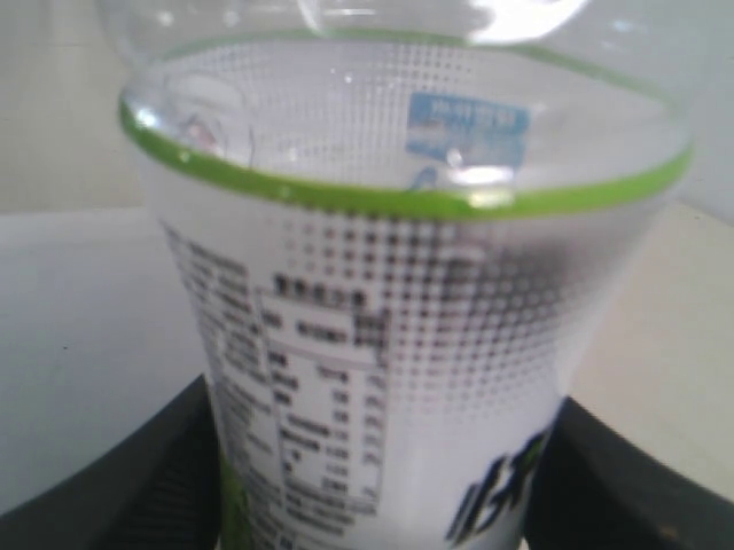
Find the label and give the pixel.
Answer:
(379, 345)

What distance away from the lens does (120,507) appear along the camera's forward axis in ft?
0.228

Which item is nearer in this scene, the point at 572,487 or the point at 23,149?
the point at 572,487

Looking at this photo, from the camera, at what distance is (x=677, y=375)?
0.249 meters

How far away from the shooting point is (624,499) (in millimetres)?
71

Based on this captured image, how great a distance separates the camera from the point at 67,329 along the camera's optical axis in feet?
0.799

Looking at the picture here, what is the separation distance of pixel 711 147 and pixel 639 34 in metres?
0.092

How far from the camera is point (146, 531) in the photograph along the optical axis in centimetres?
7.3

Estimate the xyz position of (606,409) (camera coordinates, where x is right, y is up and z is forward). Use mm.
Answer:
(96, -63, 228)

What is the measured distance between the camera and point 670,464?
0.207m

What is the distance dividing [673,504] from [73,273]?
0.275 m

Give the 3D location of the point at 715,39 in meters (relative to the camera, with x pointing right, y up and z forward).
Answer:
(0.222, 0.134, 0.362)

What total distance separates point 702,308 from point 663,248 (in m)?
0.061

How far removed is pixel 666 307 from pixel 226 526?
0.869ft

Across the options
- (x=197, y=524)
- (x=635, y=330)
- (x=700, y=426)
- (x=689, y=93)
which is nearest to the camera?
(x=197, y=524)

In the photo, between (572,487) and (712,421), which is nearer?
(572,487)

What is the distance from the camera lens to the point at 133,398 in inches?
8.38

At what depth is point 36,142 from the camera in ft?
1.310
